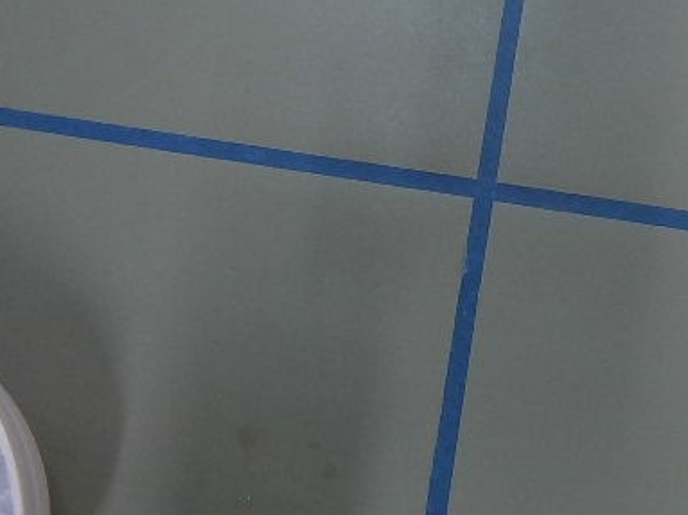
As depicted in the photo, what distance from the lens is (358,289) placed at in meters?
0.420

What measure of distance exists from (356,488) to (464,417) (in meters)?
0.062

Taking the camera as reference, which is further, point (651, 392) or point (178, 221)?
point (178, 221)

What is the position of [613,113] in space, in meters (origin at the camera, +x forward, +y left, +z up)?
(0.425, -0.141, 0.075)

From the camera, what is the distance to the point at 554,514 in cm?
39.4

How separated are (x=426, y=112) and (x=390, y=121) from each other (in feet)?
0.064

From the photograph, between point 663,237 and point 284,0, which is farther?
point 284,0

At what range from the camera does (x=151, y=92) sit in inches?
17.60

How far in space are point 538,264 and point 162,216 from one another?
19.4 cm

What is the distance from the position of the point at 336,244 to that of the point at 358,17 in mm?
126

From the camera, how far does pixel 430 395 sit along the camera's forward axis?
408 millimetres

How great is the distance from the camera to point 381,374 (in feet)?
1.351

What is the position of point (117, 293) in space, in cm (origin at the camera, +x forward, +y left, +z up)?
(42.9, 11.5, -1.8)

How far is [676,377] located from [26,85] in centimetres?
37.0

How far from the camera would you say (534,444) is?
0.400 meters

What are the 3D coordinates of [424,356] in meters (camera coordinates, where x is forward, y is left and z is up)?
(0.411, -0.040, -0.049)

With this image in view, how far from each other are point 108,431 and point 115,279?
0.076m

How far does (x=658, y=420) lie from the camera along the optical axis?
397 mm

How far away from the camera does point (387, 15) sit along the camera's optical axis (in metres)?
0.445

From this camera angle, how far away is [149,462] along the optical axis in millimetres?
413
